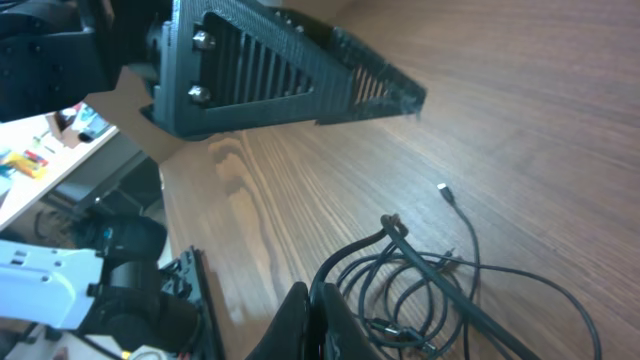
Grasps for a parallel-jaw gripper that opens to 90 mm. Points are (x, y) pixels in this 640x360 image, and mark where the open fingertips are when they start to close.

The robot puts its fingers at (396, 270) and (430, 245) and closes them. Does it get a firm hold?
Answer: Yes

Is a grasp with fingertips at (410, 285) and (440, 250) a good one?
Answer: Yes

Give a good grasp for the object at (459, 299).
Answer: [[414, 280], [440, 258]]

